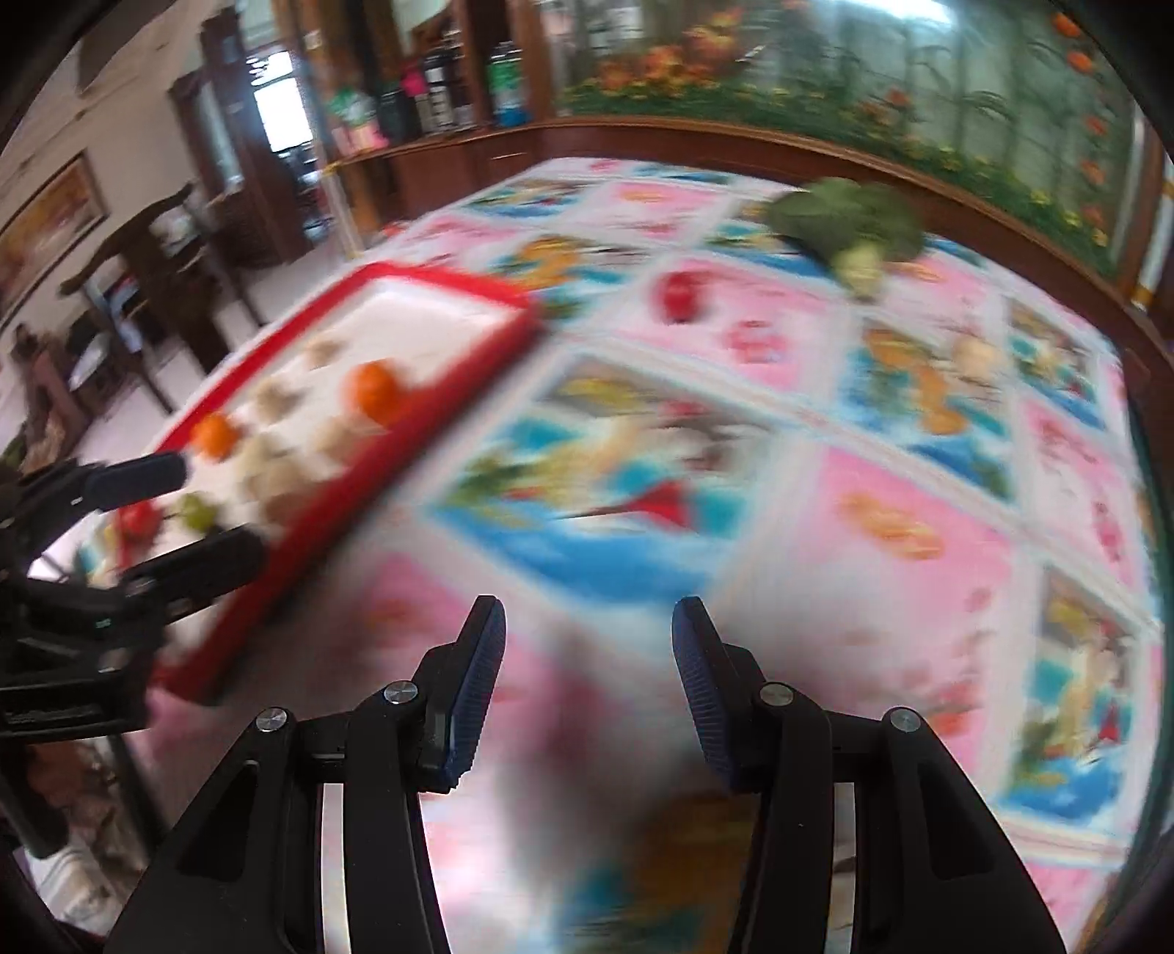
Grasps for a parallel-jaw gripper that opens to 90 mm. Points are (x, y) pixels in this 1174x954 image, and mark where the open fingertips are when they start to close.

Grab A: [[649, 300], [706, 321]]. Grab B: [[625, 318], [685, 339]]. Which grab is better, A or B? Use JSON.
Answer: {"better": "A", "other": "misses"}

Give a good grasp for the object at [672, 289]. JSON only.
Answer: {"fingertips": [[638, 306], [718, 311]]}

